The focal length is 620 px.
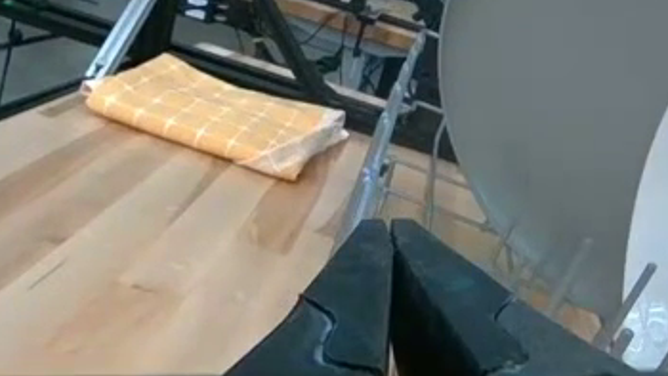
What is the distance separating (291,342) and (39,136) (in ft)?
1.713

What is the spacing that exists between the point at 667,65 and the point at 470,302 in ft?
0.980

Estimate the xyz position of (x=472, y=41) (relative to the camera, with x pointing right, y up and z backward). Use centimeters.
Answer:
(9.8, 10.4, -43.2)

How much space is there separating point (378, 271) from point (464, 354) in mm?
22

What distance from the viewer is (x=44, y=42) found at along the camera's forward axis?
81.7cm

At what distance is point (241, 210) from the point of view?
50.1 cm

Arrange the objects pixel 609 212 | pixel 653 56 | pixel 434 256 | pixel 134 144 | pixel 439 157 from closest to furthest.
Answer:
pixel 434 256 → pixel 653 56 → pixel 609 212 → pixel 134 144 → pixel 439 157

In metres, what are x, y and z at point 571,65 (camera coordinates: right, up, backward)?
(0.145, 0.075, -0.372)

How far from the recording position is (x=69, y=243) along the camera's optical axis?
401 millimetres

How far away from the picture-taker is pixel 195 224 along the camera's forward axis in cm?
46.4

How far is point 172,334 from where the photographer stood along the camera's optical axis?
0.352 meters

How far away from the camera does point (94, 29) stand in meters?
0.792

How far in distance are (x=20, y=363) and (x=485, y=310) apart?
0.962 ft

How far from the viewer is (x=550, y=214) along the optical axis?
435mm

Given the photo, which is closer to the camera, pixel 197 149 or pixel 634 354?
pixel 634 354

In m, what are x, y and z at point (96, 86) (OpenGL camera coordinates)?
(-0.231, 0.099, -0.604)

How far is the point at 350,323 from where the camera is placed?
7.0 centimetres

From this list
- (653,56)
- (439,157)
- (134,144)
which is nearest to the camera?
(653,56)

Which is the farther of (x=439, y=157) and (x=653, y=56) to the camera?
(x=439, y=157)

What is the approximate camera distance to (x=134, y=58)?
0.760 m

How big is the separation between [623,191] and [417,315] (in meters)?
0.338

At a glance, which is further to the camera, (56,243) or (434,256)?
(56,243)

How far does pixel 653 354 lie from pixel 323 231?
0.840 feet
